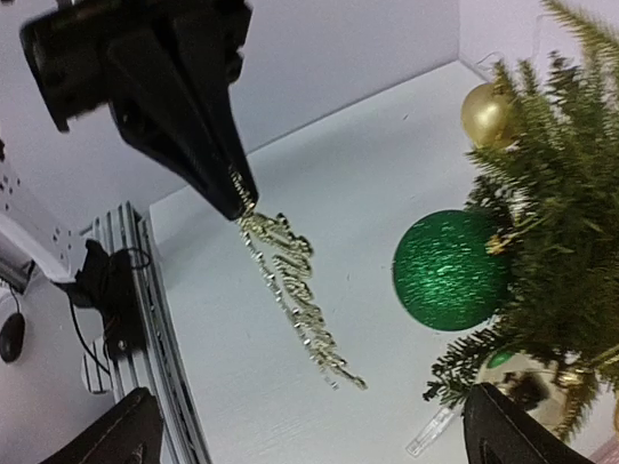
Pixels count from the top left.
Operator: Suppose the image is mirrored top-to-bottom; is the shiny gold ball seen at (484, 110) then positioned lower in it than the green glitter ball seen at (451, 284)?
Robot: yes
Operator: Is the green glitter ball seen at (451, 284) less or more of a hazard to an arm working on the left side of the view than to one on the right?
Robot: less
